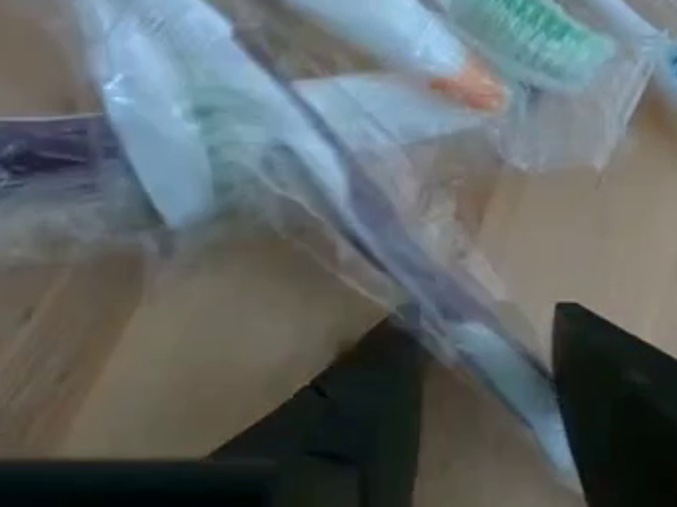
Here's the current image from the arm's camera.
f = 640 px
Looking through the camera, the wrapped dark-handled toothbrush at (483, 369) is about 11 cm away.
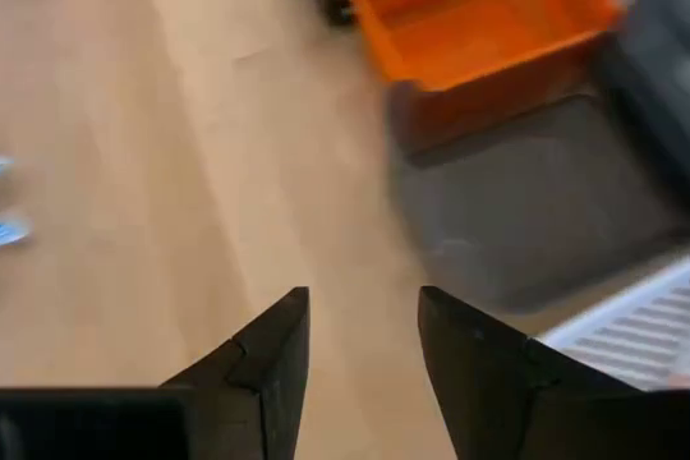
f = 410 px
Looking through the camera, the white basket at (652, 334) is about 25 cm away.
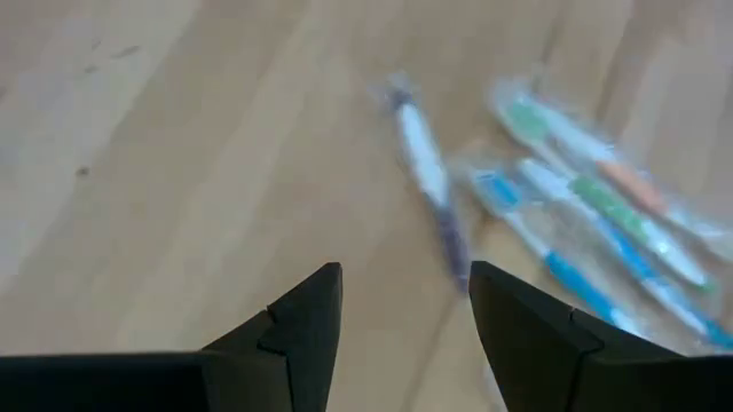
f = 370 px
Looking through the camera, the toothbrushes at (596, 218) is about 22 cm away.
